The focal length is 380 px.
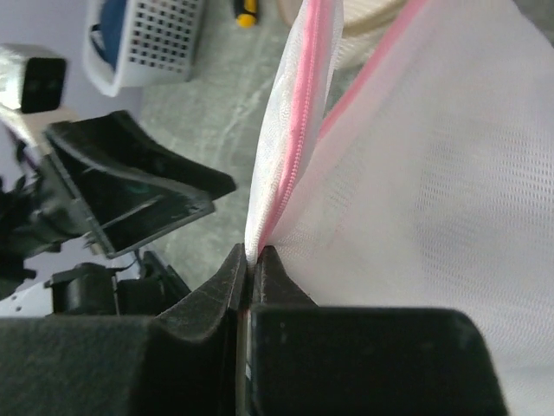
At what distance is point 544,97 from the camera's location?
16.9 cm

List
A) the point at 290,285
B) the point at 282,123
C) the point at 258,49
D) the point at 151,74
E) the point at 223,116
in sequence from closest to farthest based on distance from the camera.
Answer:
1. the point at 290,285
2. the point at 282,123
3. the point at 258,49
4. the point at 223,116
5. the point at 151,74

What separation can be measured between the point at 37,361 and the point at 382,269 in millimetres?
164

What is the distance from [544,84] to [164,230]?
0.767 ft

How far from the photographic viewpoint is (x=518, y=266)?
0.530 ft

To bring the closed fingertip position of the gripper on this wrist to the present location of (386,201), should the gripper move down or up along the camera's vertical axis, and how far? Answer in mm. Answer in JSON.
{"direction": "up", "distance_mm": 21}

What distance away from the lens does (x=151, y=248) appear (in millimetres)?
624

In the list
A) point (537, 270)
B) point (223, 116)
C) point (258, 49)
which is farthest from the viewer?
point (223, 116)

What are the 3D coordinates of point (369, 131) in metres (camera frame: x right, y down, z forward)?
(0.044, -0.037, 0.181)

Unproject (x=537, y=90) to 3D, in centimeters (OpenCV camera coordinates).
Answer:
(11.9, -5.3, 17.1)

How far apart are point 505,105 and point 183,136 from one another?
44.8 centimetres

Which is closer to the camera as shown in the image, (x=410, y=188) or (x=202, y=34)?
(x=410, y=188)

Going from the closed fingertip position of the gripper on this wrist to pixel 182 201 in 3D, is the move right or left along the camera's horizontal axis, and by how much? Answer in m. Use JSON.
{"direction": "left", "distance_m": 0.058}

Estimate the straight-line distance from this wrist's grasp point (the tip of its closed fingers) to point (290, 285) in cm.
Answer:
5.2

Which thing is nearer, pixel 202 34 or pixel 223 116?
pixel 223 116

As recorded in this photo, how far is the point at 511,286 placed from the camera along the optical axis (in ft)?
0.535

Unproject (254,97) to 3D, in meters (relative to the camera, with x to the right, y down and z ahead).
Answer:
(-0.024, -0.118, 0.401)

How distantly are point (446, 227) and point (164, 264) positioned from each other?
1.588ft

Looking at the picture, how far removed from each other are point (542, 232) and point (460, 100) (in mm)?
70

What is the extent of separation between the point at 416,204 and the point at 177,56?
43.0 centimetres

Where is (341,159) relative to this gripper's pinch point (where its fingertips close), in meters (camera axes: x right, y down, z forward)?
(0.038, -0.040, 0.026)

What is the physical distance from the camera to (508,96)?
0.570 feet

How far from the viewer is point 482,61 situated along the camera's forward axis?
183mm

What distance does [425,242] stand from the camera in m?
0.179

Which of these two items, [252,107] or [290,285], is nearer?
[290,285]

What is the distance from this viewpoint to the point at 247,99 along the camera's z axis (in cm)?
41.3

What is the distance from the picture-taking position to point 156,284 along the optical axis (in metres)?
0.540
